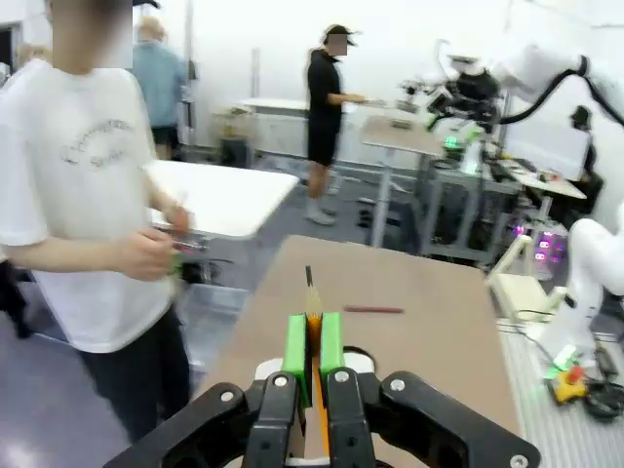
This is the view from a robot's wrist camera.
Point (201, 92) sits 427.6 cm from the camera.
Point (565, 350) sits 76.2 cm from the camera.
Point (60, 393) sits 139.5 cm from the camera.
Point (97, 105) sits 48.6 cm from the camera.
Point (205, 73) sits 413.6 cm from the camera.
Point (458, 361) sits 67.6 cm from the camera.
